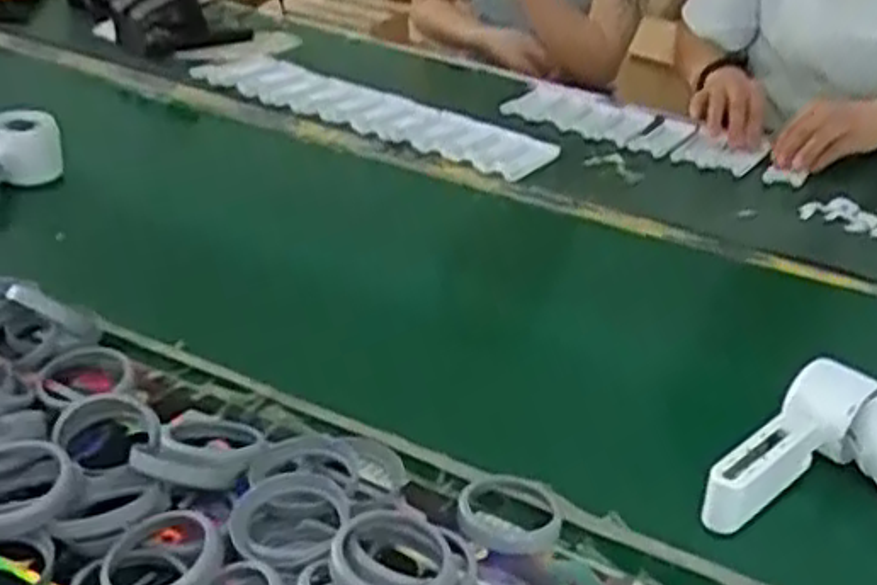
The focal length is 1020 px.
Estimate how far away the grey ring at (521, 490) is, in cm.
57.3
